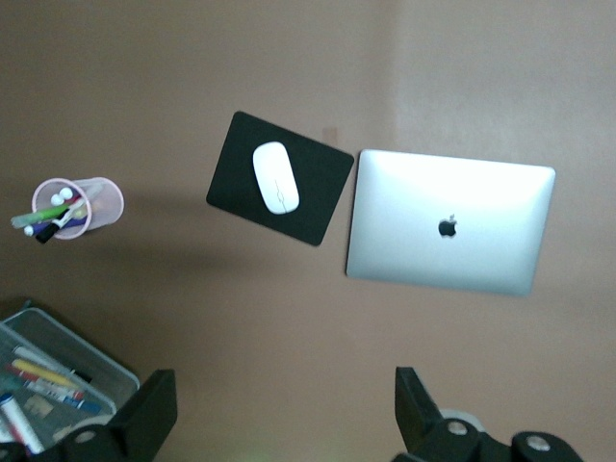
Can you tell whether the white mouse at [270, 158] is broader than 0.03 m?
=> yes
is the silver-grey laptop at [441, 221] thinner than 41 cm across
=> yes
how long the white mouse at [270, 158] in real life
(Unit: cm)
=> Estimated 11.2 cm.
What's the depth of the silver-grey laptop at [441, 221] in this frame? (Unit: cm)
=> Close to 59.6 cm.
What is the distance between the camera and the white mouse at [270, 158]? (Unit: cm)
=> That's 58.4 cm.
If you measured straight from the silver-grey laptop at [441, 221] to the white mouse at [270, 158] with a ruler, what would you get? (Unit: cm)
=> Close to 28.9 cm.
